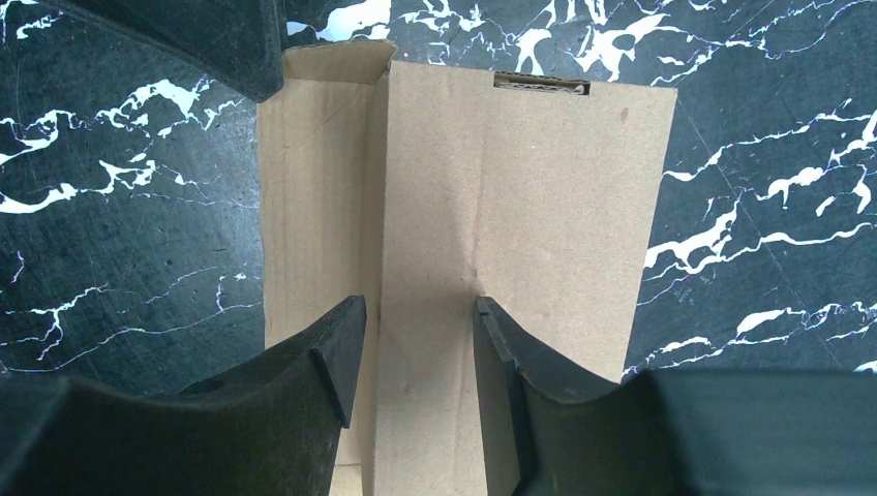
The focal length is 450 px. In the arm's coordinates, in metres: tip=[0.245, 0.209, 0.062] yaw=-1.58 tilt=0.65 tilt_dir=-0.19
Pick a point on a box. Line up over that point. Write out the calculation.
Box: pixel (461, 181)
Where the gripper would land: (415, 305)
Error right in the image ≈ 0.015 m
Error up in the image ≈ 0.041 m
Image right, in the arm's axes = (cos(yaw), sin(yaw)) = (cos(-1.58), sin(-1.58)) = (-0.009, -1.000)
Image up, in the arm's axes = (-sin(yaw), cos(yaw)) = (1.000, -0.009)
Move = error right * image right + error up * image up = 0.015 * (-0.009, -1.000) + 0.041 * (1.000, -0.009) = (0.041, -0.015) m
Goal = tip + move = (0.245, 0.209) + (0.041, -0.015) = (0.286, 0.194) m
Length of the move = sqrt(0.041^2 + (-0.015)^2) = 0.044 m
Lined up before the move (within 0.02 m)? 0.044 >= 0.02, so no
